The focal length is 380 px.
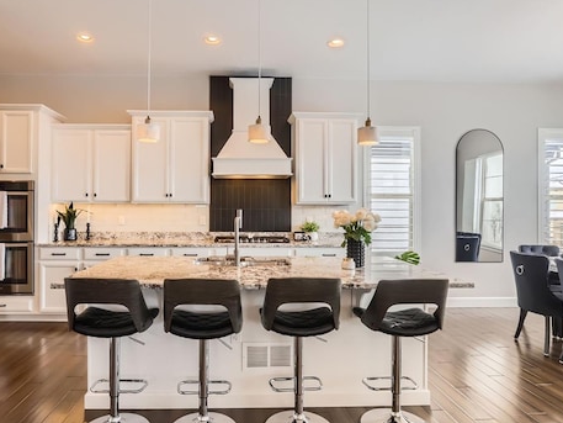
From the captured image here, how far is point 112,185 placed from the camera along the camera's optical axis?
15.3 ft

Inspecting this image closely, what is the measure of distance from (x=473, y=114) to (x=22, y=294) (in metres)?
6.29

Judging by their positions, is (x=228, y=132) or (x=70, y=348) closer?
(x=70, y=348)

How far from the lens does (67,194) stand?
4561mm

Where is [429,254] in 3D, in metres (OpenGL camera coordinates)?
(2.03, -0.60, -5.56)

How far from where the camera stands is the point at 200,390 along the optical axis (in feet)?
7.07

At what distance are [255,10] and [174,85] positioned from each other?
2.06 metres

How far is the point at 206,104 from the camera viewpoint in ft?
16.8

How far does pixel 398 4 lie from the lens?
343 centimetres

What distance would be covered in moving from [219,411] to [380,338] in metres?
1.18

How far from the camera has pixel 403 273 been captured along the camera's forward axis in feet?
8.57

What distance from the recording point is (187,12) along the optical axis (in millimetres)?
3406

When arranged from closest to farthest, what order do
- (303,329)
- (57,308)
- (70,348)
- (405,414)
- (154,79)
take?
1. (303,329)
2. (405,414)
3. (70,348)
4. (57,308)
5. (154,79)

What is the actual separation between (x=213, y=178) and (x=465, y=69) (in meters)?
3.49

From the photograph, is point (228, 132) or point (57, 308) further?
point (228, 132)

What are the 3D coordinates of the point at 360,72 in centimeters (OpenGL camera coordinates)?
(102, 183, -519)

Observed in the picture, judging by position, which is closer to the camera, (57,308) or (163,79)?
(57,308)

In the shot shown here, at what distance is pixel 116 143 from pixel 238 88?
1.73 m

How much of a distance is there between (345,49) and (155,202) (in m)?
2.87

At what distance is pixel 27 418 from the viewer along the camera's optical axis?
2.27 meters

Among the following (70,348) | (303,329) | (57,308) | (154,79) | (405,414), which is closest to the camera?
(303,329)

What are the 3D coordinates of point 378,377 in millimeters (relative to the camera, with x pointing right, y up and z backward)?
(592, -1032, -2440)

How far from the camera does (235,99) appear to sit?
501cm
